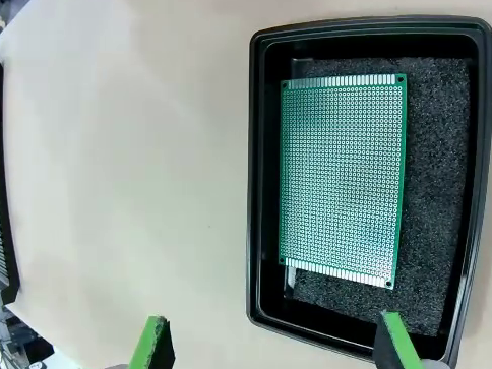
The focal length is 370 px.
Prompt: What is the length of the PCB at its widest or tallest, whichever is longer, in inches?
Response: 4.8 inches.

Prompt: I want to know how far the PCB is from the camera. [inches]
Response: 8.2 inches.

